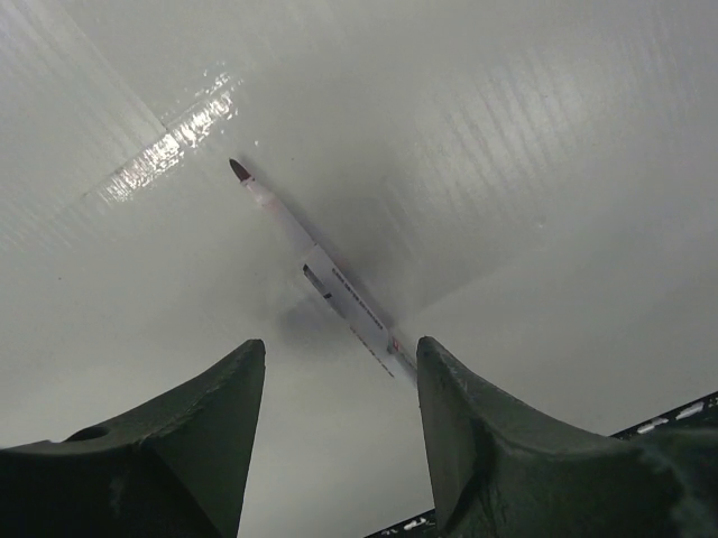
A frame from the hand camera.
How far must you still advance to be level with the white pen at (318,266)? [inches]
0.8 in.
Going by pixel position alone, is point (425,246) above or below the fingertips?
Above.
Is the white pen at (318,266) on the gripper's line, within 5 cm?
Yes.
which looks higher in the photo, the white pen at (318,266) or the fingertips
The white pen at (318,266).
